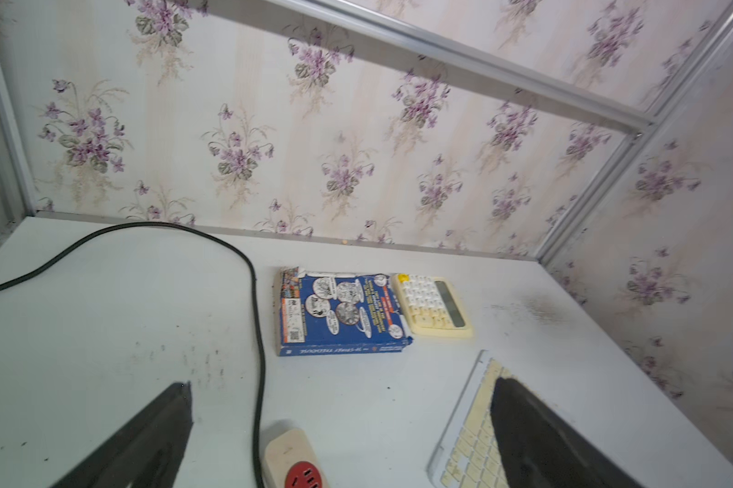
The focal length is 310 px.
Before grasping the beige power strip @ (295, 464), what lateral and vertical alignment move is needed?
Options: left: 49 mm, down: 251 mm | right: 49 mm, up: 251 mm | left: 49 mm, up: 251 mm | right: 49 mm, down: 251 mm
left: 49 mm, down: 251 mm
How far in the gripper's pointing direction does the beige power strip @ (295, 464) lie beyond the fingertips?
Options: 109 mm | 176 mm | 286 mm
109 mm
